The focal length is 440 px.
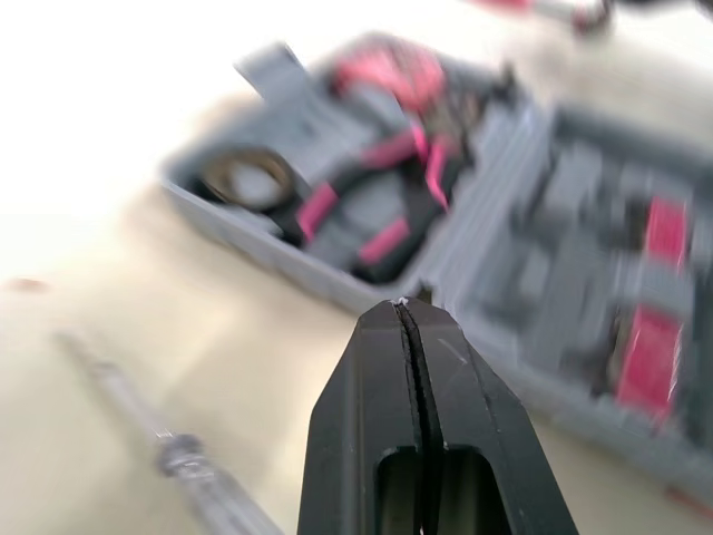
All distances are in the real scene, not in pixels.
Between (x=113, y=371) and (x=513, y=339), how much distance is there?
0.142 meters

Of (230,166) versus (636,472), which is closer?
(636,472)

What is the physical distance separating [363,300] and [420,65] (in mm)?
191

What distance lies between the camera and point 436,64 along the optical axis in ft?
0.927

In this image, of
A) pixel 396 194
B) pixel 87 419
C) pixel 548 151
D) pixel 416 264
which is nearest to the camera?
pixel 87 419

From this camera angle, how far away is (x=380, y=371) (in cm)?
6.8

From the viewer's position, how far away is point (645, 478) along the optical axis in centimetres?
13.5

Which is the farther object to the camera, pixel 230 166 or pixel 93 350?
pixel 230 166

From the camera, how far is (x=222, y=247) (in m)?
0.180

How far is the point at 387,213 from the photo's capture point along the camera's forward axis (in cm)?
18.7

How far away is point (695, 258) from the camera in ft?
0.646

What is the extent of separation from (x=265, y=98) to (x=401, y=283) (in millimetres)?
133

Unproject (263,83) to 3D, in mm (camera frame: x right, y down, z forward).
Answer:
(-52, -102, 234)

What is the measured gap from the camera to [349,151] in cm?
21.9

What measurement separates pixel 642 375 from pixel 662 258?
0.066 m

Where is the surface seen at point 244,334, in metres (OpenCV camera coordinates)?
(-0.041, 0.023, 0.157)

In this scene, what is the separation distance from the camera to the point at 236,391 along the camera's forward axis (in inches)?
5.73

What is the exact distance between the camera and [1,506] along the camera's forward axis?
0.390 ft

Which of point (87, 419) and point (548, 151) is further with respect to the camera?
point (548, 151)

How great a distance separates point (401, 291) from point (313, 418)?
0.096 meters

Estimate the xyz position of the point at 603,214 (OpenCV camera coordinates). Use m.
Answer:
(0.119, -0.028, 0.213)

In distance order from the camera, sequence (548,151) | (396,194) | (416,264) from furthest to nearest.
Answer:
(548,151) > (396,194) > (416,264)

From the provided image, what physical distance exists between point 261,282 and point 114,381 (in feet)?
0.198
